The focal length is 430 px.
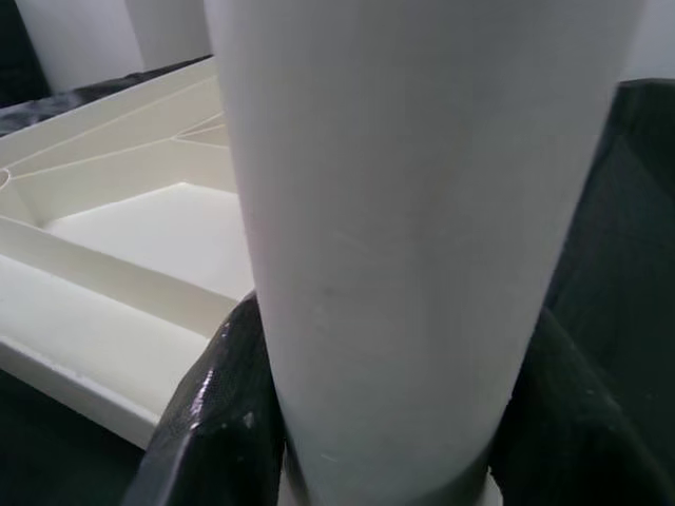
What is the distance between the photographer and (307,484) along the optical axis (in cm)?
6.5

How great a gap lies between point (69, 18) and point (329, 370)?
3.387 feet

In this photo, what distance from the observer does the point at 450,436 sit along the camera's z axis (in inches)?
2.22

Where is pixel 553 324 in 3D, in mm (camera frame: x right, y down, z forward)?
(33, 12, 65)

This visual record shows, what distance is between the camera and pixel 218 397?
5.7 cm

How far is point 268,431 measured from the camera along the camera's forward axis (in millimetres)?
58

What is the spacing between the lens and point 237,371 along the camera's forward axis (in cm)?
6.1

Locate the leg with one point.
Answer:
[411, 211]

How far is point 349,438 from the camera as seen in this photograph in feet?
0.187

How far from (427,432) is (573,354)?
0.025 metres

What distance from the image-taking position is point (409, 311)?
0.050 metres

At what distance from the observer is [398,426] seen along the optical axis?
0.180ft

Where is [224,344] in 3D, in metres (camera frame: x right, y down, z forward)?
(-0.017, 0.014, 0.064)
